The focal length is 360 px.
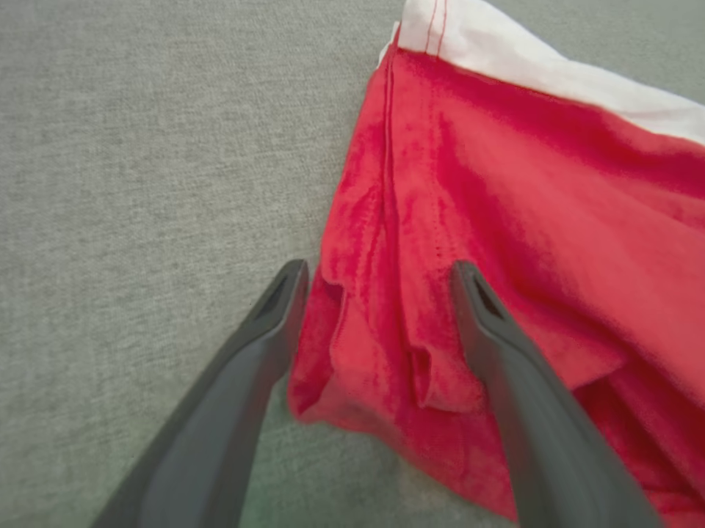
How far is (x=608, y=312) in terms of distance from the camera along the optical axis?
0.307 ft

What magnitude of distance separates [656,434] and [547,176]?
0.274ft

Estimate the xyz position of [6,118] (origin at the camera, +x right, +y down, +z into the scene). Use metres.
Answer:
(-0.110, -0.046, 0.111)

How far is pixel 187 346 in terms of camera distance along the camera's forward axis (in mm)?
93

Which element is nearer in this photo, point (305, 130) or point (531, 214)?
point (531, 214)

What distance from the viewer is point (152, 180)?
11.0cm

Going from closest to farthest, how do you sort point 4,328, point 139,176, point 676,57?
point 4,328
point 139,176
point 676,57

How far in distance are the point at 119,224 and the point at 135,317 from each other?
29 mm

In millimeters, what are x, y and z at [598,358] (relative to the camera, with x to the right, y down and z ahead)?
(67, 26, 94)

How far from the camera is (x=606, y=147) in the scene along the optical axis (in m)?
0.127

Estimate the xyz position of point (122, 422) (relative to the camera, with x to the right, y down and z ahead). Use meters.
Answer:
(-0.053, 0.037, 0.084)

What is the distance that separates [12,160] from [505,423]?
150mm

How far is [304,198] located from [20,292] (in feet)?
0.258

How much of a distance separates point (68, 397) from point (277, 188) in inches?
3.00

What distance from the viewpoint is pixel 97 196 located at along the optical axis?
0.344 feet

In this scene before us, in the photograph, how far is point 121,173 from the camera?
109 mm

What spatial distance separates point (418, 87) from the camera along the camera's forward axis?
0.435 feet

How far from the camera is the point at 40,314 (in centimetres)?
9.0

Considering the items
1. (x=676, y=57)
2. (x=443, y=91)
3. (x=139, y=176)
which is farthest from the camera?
(x=676, y=57)

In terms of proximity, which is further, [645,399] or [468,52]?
[468,52]

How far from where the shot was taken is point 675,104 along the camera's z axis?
124mm

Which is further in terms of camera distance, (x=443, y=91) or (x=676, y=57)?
(x=676, y=57)

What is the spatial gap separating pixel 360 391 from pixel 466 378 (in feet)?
0.090
